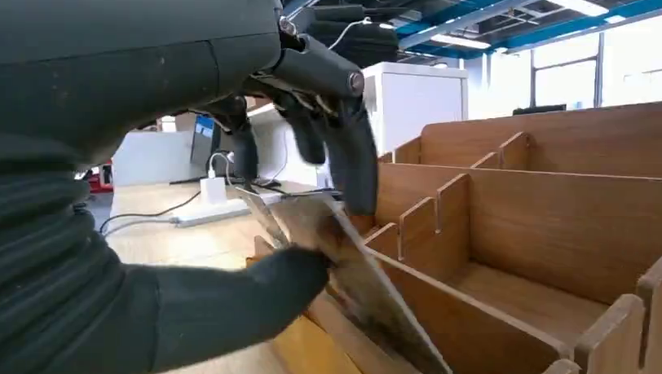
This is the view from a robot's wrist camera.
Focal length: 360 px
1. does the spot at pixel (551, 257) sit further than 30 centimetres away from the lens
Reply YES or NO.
NO
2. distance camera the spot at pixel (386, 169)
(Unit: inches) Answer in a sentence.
Measured from the camera, the spot at pixel (386, 169) is 10.1 inches away.
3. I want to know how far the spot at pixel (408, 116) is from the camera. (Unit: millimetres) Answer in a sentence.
Seen from the camera, the spot at pixel (408, 116) lies at a depth of 583 millimetres.
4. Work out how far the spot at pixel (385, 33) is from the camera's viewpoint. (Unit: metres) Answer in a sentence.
From where the picture was taken, the spot at pixel (385, 33) is about 0.728 metres away.
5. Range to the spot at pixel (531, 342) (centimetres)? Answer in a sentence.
Seen from the camera, the spot at pixel (531, 342) lies at a depth of 8.5 centimetres.
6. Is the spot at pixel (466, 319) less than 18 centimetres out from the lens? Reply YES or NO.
YES
